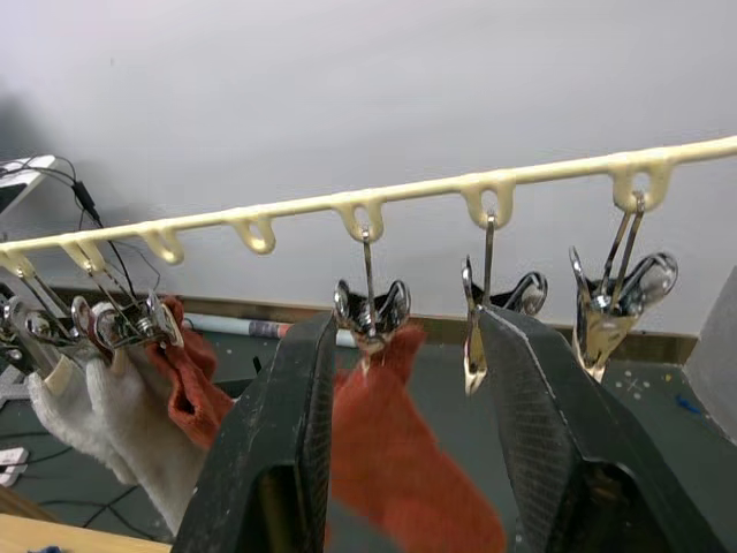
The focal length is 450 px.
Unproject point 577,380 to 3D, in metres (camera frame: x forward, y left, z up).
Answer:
(0.070, -0.032, -0.017)

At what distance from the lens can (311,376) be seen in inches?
2.87

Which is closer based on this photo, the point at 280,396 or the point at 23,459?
the point at 280,396

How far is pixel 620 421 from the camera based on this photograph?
0.06 m

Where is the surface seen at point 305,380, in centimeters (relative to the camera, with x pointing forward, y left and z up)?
(7.2, 1.0, -1.7)

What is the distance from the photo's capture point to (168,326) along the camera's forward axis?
21.4cm

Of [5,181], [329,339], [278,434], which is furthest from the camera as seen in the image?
[5,181]

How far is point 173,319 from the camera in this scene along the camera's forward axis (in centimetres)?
21.9

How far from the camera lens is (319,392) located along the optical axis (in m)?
0.07

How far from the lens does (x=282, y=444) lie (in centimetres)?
6.2

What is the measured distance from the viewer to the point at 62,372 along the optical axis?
0.726 ft

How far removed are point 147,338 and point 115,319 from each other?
1.6 cm

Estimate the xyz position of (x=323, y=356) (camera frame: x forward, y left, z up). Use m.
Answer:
(0.080, 0.008, -0.015)

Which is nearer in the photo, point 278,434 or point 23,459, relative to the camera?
point 278,434

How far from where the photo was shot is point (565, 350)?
3.02 inches

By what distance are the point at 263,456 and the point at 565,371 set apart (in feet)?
0.16

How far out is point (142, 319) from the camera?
20.7cm

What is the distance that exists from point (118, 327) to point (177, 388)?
0.04 meters

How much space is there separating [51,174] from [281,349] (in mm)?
1091

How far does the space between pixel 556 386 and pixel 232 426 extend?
0.162ft

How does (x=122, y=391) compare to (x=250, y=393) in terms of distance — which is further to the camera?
(x=122, y=391)

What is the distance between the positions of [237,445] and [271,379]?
1.3 centimetres

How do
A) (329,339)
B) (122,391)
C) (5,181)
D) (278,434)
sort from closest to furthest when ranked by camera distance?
(278,434) → (329,339) → (122,391) → (5,181)
